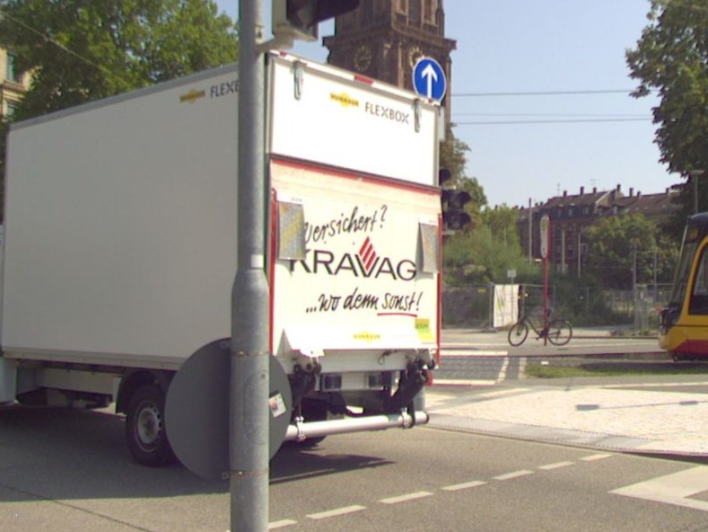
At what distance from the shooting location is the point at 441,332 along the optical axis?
7335 mm

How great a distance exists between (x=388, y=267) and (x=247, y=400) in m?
1.51

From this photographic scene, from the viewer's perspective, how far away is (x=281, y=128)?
262 inches

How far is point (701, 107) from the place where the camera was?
4897cm

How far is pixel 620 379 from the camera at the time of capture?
50.1 ft

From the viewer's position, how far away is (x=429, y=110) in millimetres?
7329

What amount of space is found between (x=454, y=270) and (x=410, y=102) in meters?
1.39

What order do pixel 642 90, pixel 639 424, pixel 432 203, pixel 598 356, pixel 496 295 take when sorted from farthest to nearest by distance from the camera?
pixel 642 90 > pixel 598 356 > pixel 639 424 > pixel 496 295 > pixel 432 203

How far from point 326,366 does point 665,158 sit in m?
43.9

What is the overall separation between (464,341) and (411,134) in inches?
67.4

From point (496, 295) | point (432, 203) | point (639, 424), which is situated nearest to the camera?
point (432, 203)

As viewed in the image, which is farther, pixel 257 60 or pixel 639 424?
pixel 639 424

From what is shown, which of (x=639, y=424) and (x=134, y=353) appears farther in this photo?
(x=639, y=424)

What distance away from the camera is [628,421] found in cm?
1036

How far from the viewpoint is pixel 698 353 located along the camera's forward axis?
738 inches

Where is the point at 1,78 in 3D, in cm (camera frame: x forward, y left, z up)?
(6536, 2491, 1291)

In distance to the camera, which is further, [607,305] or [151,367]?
[607,305]

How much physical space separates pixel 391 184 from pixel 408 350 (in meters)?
1.26

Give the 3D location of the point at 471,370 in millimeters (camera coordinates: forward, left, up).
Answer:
(7538, -1006, -862)

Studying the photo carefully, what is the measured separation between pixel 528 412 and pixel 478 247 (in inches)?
169

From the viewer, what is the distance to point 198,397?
7.31m

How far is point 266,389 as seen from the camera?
7.37 m

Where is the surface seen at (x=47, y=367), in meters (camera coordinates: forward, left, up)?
(9.40, 3.13, -1.00)
